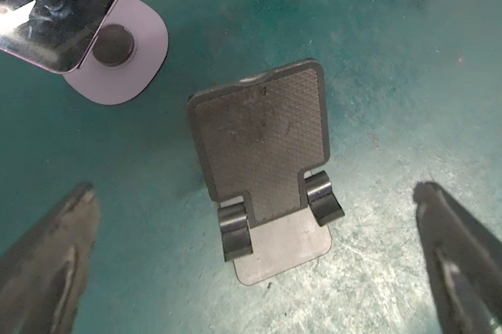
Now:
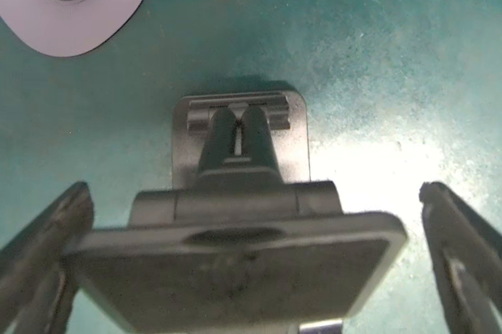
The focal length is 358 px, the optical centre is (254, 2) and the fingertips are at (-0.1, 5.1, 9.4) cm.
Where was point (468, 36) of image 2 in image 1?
[376, 25]
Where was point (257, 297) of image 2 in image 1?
[273, 134]
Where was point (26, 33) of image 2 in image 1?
[92, 94]
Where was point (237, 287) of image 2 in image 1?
[262, 123]
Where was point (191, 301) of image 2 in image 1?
[243, 142]
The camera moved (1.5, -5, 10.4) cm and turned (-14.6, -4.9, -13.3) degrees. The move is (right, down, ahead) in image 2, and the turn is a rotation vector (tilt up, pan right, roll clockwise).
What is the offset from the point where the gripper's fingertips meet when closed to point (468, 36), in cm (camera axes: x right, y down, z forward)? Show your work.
In image 1: (376, 25)
Lens distortion: small
Without the rotation = (376, 25) rotated by (14.6, 4.9, 13.3) degrees = (414, -34)
Disparity in y = -34 − 36 = -70 px
Pixels from centre = -34 − 2 = -36 px
Depth = (focal length × move down − pixels from centre × move ahead) / disparity = (358 × (-5) − (-36) × 10.4) / (-70) = (-1790 − (-374.4)) / (-70) = -1415.6 / (-70) = 20.2 cm
Right of the camera = (x − centre x) × depth / focal length = (468 − 254) × 20.2 / 358 = 12.1 cm
Down from the camera = (y − centre y) × depth / focal length = (36 − 2) × 20.2 / 358 = 1.9 cm
From the fingertips = (right, down, depth) − fingertips = (12.1, 1.9, 20.2) − (-0.1, 5.1, 9.4) = (12.2, -3.2, 10.8) cm
Is that point where the fingertips would close? no
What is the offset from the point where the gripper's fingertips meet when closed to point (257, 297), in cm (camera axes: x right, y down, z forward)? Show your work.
In image 1: (273, 134)
Lens distortion: small
Without the rotation = (273, 134) rotated by (14.6, 4.9, 13.3) degrees = (283, 43)
Disparity in y = 43 − 297 = -254 px
Pixels from centre = 43 − 2 = 41 px
Depth = (focal length × move down − pixels from centre × move ahead) / disparity = (358 × (-5) − 41 × 10.4) / (-254) = (-1790 − 426.4) / (-254) = -2216.4 / (-254) = 8.7 cm
Right of the camera ≈ 0.1 cm
Down from the camera ≈ 6.8 cm
From the fingertips = (right, down, depth) − fingertips = (0.1, 6.8, 8.7) − (-0.1, 5.1, 9.4) = (0.2, 1.7, -0.7) cm
Is that point where the fingertips would close? maybe
